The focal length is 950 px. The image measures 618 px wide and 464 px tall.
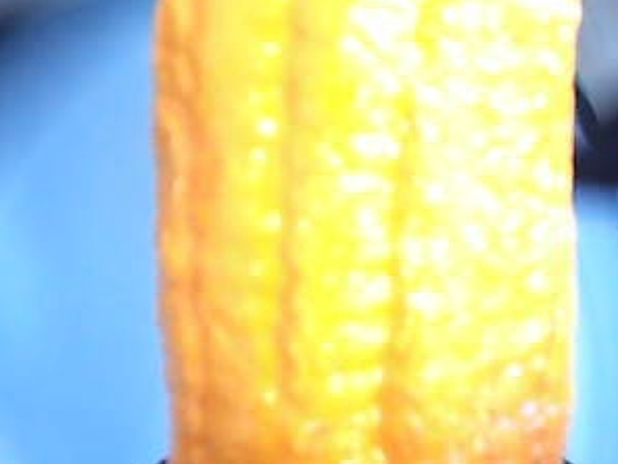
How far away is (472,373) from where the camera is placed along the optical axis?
8.5 centimetres

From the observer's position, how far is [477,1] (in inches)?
3.29

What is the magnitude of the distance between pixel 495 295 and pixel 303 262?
0.018 metres

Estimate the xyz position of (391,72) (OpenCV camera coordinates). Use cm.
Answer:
(0.7, -1.4, 8.2)

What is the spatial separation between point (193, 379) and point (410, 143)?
30 millimetres

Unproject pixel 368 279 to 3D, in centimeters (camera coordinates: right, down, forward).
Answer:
(0.5, 0.4, 8.3)

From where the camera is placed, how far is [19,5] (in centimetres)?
37.7

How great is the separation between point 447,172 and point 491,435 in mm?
25

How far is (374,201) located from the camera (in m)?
0.083

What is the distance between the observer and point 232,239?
0.085 meters

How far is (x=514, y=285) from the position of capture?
87 mm

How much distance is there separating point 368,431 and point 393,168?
0.024 metres

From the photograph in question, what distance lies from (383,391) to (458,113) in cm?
2.6

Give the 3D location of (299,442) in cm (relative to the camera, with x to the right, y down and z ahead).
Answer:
(-0.1, 1.9, 8.5)

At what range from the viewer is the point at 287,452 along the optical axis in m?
0.085

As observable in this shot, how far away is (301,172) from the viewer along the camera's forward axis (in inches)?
3.25

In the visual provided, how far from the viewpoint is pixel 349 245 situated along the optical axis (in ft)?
0.272
